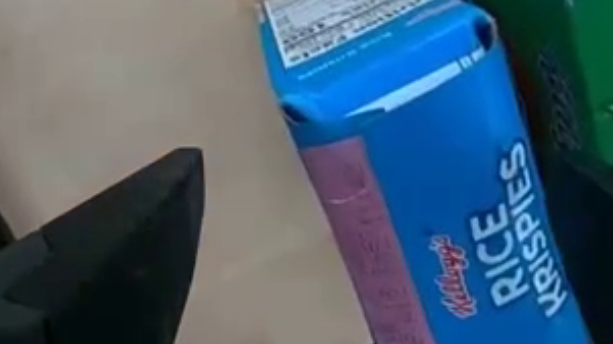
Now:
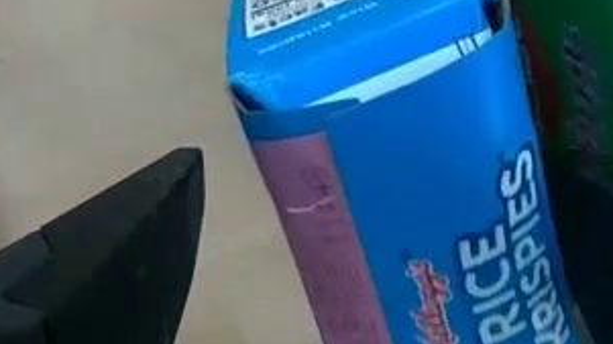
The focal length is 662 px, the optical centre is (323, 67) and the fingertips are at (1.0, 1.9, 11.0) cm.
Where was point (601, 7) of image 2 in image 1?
[564, 28]
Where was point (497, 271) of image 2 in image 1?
[503, 242]
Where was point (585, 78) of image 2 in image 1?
[558, 86]
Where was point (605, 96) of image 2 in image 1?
[574, 100]
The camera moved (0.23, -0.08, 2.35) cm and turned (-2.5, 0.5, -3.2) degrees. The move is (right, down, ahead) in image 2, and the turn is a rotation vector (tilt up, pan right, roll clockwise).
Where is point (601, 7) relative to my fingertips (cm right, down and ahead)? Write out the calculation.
Match in image 1: (564, 28)
Lens distortion: small
Corrected for the turn = (564, 28) rotated by (2.5, -0.5, 3.2) degrees = (561, 12)
Shift in x = 561 - 601 = -40 px
Pixels from centre = 561 - 323 = 238 px
Depth = (focal length * move right - pixels from centre * move ahead) / shift = (662 * 0.23 - 238 * 2.35) / (-40) = (152.26 - 559.3) / (-40) = -407.04 / (-40) = 10.2 cm
Right of the camera = (x - centre x) * depth / focal length = (601 - 323) * 10.2 / 662 = 4.3 cm
Down from the camera = (y - centre y) * depth / focal length = (7 - 67) * 10.2 / 662 = -0.9 cm
Offset = (right, down, depth) - fingertips = (4.3, -0.9, 10.2) - (1.0, 1.9, 11.0) = (3.3, -2.8, -0.8) cm
Between the fingers? no
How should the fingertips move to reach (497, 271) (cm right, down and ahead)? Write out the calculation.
Match in image 1: (503, 242)
Lens distortion: small
Corrected for the turn = (503, 242) rotated by (2.5, -0.5, 3.2) degrees = (486, 221)
Shift in y = 221 - 271 = -50 px
Pixels from centre = 221 - 67 = 154 px
Depth = (focal length * move down - pixels from centre * move ahead) / shift = (662 * (-0.08) - 154 * 2.35) / (-50) = (-52.96 - 361.9) / (-50) = -414.86 / (-50) = 8.3 cm
Right of the camera = (x - centre x) * depth / focal length = (497 - 323) * 8.3 / 662 = 2.2 cm
Down from the camera = (y - centre y) * depth / focal length = (271 - 67) * 8.3 / 662 = 2.6 cm
Offset = (right, down, depth) - fingertips = (2.2, 2.6, 8.3) - (1.0, 1.9, 11.0) = (1.2, 0.7, -2.7) cm
Between the fingers? maybe
